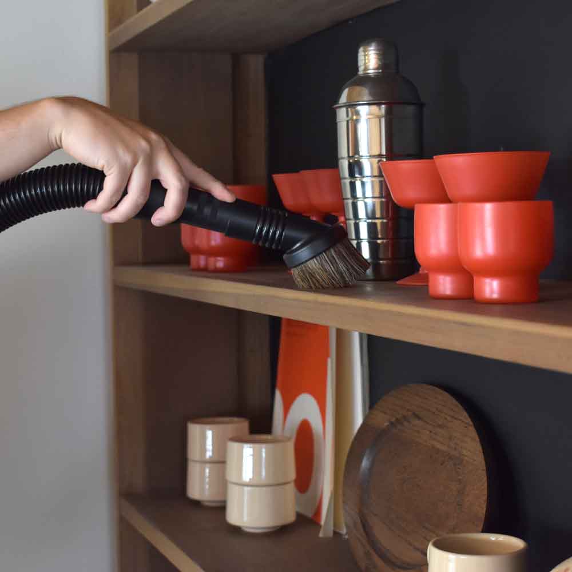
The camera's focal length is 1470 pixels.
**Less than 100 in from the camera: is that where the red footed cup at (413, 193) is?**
yes

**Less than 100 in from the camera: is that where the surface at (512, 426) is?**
yes

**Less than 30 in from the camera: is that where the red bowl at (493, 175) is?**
no

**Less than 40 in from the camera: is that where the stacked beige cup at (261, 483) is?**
no

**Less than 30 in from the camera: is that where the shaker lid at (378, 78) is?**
no

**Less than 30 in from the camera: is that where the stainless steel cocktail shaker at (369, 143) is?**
no

